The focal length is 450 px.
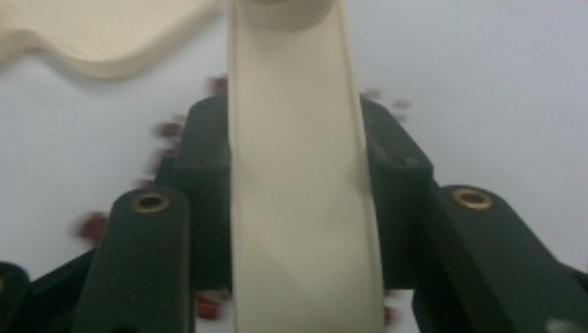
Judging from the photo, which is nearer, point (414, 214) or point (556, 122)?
point (414, 214)

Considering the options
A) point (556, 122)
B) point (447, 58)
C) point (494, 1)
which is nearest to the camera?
point (556, 122)

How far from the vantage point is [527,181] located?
24.2 centimetres

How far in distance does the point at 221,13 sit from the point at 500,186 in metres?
0.199

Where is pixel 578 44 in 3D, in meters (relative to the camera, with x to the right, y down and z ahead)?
(0.186, -0.081, 0.306)

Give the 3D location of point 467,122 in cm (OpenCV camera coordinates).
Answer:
(9.7, -2.5, 26.0)

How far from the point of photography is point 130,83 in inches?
10.03

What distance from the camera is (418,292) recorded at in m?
0.083

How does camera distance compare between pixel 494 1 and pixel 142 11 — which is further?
pixel 494 1

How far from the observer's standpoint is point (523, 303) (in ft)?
0.183

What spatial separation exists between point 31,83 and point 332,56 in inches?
8.92

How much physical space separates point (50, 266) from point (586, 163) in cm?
27.5

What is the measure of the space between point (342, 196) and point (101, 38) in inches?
9.67

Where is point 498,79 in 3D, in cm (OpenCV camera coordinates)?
(12.4, -5.4, 28.1)

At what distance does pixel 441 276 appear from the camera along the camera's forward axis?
0.244 feet

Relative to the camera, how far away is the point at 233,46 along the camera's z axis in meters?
0.093

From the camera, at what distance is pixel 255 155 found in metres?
0.083

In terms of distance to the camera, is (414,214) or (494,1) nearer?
(414,214)

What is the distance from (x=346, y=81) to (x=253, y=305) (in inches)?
1.86

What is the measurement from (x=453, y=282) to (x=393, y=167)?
0.071ft

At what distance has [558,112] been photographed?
27.1 cm

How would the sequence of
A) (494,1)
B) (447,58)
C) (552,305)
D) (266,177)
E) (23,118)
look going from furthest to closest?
(494,1)
(447,58)
(23,118)
(266,177)
(552,305)

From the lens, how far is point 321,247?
0.254ft
